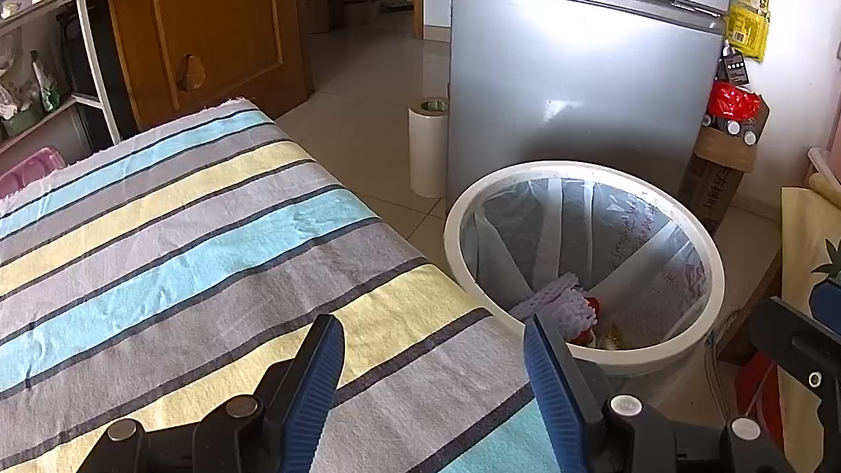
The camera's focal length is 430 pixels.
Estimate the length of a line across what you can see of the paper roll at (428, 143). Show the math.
Real span: about 27.0 cm
Edge pixels: (428, 97), (428, 197)
Span in the image = 197 - 97 = 100 px
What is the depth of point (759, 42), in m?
0.789
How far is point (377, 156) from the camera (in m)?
1.355
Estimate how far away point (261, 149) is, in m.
0.359
